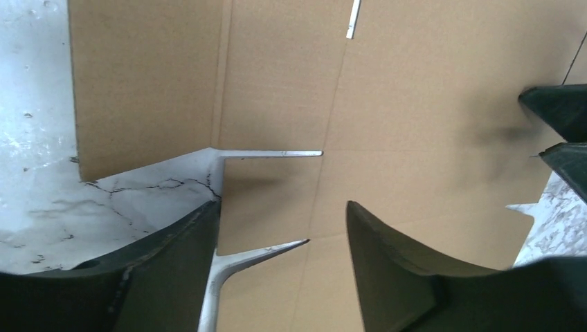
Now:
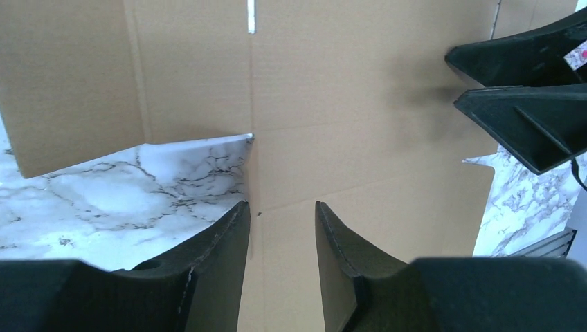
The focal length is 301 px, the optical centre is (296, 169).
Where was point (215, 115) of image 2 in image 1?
[290, 124]
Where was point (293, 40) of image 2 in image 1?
[388, 53]
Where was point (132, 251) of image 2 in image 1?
hidden
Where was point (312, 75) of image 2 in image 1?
[396, 95]
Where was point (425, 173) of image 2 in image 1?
[471, 214]
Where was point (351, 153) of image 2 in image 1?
[410, 186]
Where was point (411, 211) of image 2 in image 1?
[449, 253]
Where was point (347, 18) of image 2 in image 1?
[444, 38]
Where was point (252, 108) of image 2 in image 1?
[329, 122]
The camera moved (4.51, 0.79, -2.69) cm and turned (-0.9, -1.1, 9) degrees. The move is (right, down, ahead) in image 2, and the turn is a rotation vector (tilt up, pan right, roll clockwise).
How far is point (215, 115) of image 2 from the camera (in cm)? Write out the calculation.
Same point in image 1: (290, 124)
Lens distortion: small
Corrected for the turn = (290, 124) rotated by (0.9, 1.1, -9) degrees = (288, 120)
Parallax in x = 288 − 215 = 73 px
Pixels from centre = 288 − 296 = -8 px
Depth = (focal length × move right − pixels from centre × move ahead) / parallax = (301 × 4.51 − (-8) × (-2.69)) / 73 = (1357.51 − 21.52) / 73 = 1335.99 / 73 = 18.3 cm
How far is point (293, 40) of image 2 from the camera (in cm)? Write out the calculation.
Same point in image 1: (388, 53)
Lens distortion: small
Corrected for the turn = (388, 53) rotated by (0.9, 1.1, -9) degrees = (375, 33)
Parallax in x = 375 − 293 = 82 px
Pixels from centre = 375 − 296 = 79 px
Depth = (focal length × move right − pixels from centre × move ahead) / parallax = (301 × 4.51 − 79 × (-2.69)) / 82 = (1357.51 − (-212.51)) / 82 = 1570.02 / 82 = 19.1 cm
